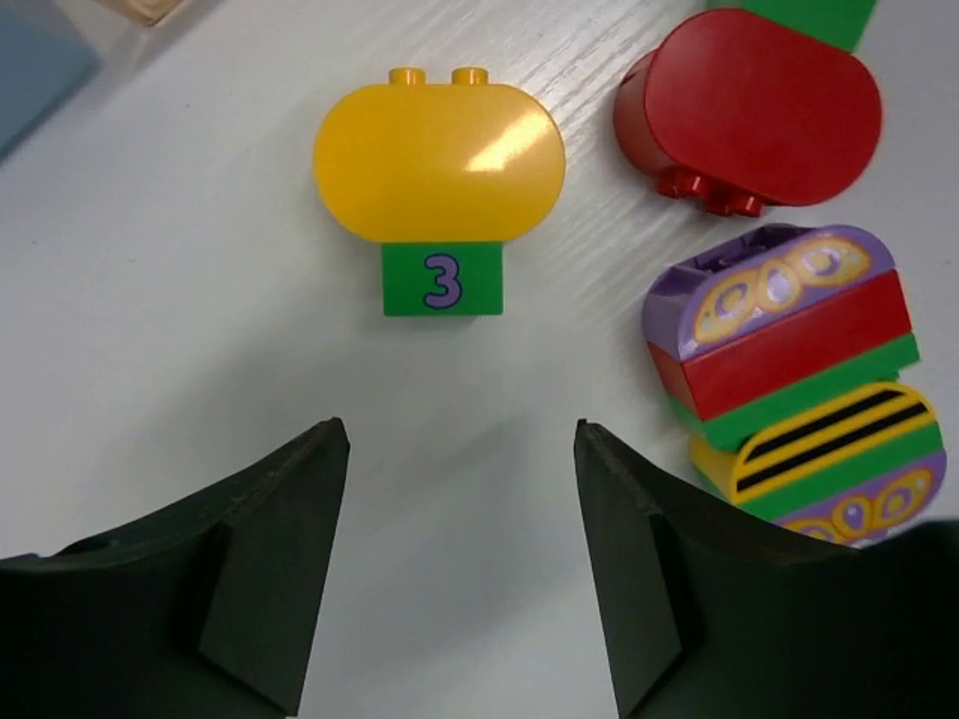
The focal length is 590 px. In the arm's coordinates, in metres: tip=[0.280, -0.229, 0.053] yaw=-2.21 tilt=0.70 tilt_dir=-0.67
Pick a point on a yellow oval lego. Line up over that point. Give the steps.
Yellow oval lego: pixel (421, 161)
Where the gripper would land: (460, 394)
Error right in the picture: about -0.009 m
Error up in the picture: about 0.067 m
Picture right, in the arm's axes = (cos(yaw), sin(yaw)) = (cos(-2.21), sin(-2.21)) = (-0.597, -0.803)
Picture up, in the arm's axes = (-sin(yaw), cos(yaw)) = (0.803, -0.597)
Move = error right * picture right + error up * picture up = -0.009 * (-0.597, -0.803) + 0.067 * (0.803, -0.597) = (0.059, -0.033) m
New position = tip + move = (0.280, -0.229) + (0.059, -0.033) = (0.339, -0.262) m
Distance to move = sqrt(0.059^2 + (-0.033)^2) = 0.068 m
Lined up before moving (within 0.02 m)? 0.068 >= 0.02, so no
